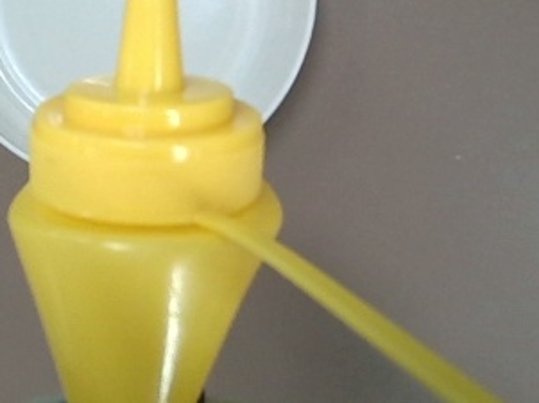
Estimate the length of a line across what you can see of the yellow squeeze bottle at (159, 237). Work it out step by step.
True size ≈ 3.8 cm
Endpoints: (30, 184), (254, 276)
Size in pixels = √((254 − 30)² + (276 − 184)²) = 242 px
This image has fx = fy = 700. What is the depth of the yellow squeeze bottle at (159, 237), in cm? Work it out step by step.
Distance = focal length × true size / size in pixels = 700 × 3.8 / 242 = 11.0 cm
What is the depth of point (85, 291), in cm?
10.2
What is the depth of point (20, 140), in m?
0.365
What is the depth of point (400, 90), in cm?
36.7
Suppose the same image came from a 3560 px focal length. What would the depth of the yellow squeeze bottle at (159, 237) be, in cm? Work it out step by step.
Distance = focal length × true size / size in pixels = 3560 × 3.8 / 242 = 55.9 cm
